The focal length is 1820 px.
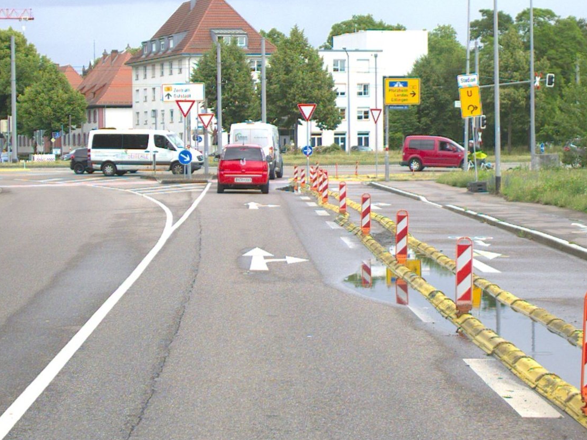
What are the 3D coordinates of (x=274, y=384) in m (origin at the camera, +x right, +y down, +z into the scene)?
(-0.12, 1.01, 11.29)

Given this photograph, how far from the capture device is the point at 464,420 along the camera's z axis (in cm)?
994

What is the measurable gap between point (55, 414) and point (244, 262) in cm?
1211

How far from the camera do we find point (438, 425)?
31.9 feet

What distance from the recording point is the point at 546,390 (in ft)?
36.6

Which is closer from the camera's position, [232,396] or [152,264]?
[232,396]

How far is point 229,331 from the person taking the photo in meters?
14.2

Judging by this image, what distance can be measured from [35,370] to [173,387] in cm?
129

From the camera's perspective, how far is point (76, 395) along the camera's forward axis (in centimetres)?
1062

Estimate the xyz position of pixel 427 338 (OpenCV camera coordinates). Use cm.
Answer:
(103, 91, 1411)

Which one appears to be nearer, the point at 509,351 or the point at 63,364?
the point at 63,364

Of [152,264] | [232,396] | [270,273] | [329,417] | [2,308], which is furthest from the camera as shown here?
[152,264]

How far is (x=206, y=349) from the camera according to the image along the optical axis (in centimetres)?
1303

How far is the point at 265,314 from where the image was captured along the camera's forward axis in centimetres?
1566

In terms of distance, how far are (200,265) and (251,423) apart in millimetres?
11969

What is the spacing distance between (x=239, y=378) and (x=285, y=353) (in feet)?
4.66

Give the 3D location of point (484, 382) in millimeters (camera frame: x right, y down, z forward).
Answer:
(1194, 1013, 11426)

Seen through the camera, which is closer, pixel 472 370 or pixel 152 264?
pixel 472 370

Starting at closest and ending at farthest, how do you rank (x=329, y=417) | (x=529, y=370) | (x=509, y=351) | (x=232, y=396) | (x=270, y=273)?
(x=329, y=417) < (x=232, y=396) < (x=529, y=370) < (x=509, y=351) < (x=270, y=273)

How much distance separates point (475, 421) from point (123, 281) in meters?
9.77

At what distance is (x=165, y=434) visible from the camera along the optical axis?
30.5 feet

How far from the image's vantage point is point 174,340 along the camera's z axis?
44.7 feet

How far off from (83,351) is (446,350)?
2610 millimetres
